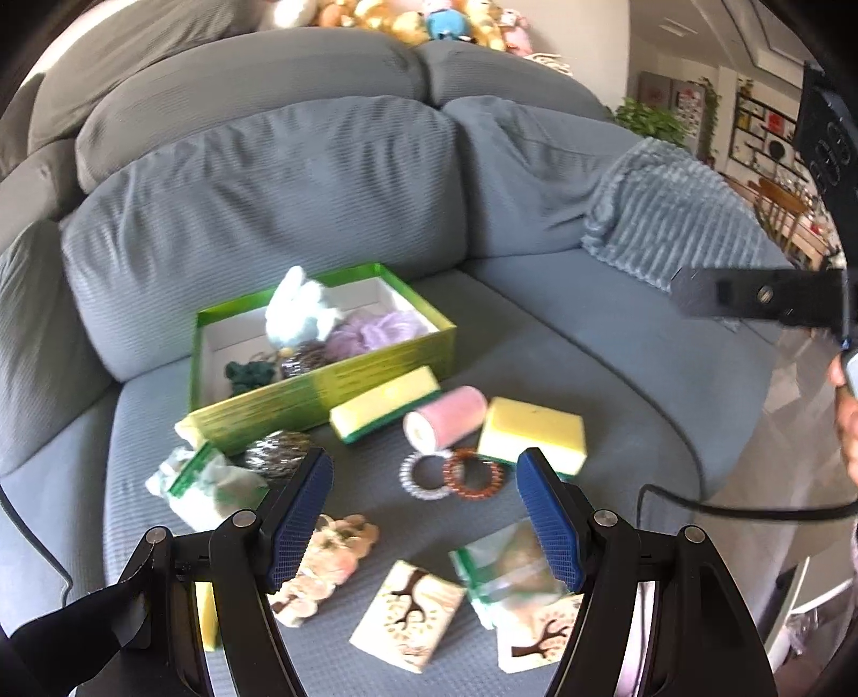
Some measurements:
Estimate the pink hair roller at column 442, row 422's real width, not how big it looks in the image. Report lengths in inches. Answer: 1.6
Measure the pink hair roller at column 442, row 422 for me, longest side. Report lengths in inches. Answer: 3.2
distance from camera to the grey sofa cushion at column 534, row 165 (inches)? Answer: 20.8
please estimate depth for the pink hair roller at column 442, row 422
Report lengths in inches. Answer: 10.8
